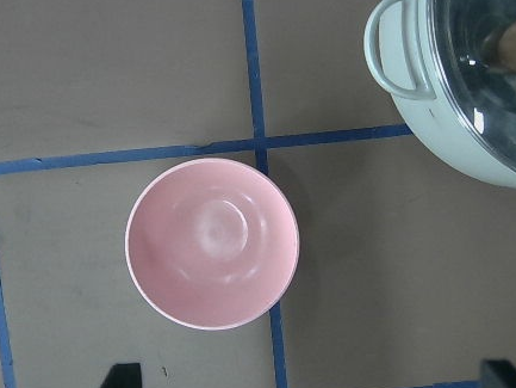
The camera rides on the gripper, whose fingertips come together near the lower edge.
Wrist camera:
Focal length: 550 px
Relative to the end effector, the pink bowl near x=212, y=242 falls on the left.
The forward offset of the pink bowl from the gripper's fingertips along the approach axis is 30.8 cm.
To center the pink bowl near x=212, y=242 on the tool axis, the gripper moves 5.7 cm left and 3.2 cm down.
